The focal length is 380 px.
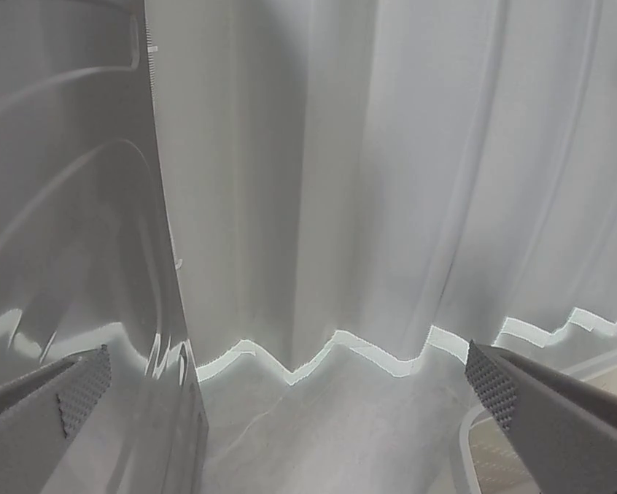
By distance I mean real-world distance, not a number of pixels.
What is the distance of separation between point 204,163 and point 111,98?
0.283 meters

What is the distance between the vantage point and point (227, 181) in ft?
1.810

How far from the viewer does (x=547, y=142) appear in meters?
0.536

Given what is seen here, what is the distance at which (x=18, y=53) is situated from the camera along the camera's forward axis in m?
0.122

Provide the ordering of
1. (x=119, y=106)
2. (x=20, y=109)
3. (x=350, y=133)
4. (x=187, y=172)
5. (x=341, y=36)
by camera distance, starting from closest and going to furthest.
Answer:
(x=20, y=109) < (x=119, y=106) < (x=341, y=36) < (x=187, y=172) < (x=350, y=133)

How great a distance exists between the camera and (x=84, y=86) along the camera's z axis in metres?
0.186

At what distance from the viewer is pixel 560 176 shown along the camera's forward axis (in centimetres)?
64.3

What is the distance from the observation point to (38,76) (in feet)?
0.461

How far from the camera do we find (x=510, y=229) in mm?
638

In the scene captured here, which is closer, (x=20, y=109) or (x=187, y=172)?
(x=20, y=109)

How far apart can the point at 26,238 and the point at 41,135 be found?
5.0cm

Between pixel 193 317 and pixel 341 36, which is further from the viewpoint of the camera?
pixel 193 317

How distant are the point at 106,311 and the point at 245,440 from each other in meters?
0.501

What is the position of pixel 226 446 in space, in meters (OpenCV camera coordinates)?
(-0.134, 0.349, 0.631)

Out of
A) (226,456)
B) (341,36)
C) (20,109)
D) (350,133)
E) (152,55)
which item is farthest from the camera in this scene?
(226,456)

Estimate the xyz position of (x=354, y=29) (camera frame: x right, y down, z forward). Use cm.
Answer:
(6.6, -28.5, 45.0)

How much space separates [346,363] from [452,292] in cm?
25.7

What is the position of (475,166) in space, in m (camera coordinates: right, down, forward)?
(0.270, -0.120, 0.576)

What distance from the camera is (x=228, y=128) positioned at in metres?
0.512

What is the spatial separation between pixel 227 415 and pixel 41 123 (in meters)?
0.645

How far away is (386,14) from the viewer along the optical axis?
1.531ft

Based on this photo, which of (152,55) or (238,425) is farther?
(238,425)

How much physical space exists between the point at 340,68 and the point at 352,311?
19.22 inches
